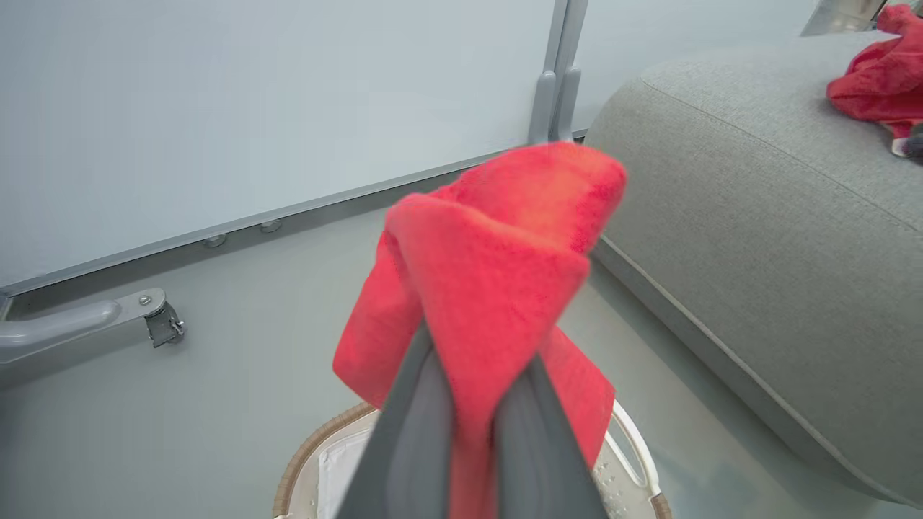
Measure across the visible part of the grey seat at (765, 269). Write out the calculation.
Physical size ≈ 50.5 cm
Endpoints: (742, 49), (783, 439)
Apparent size = √((783 - 742)² + (439 - 49)²) = 392 px
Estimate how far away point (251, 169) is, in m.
0.544
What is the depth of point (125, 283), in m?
0.582
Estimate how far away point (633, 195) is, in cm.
47.0
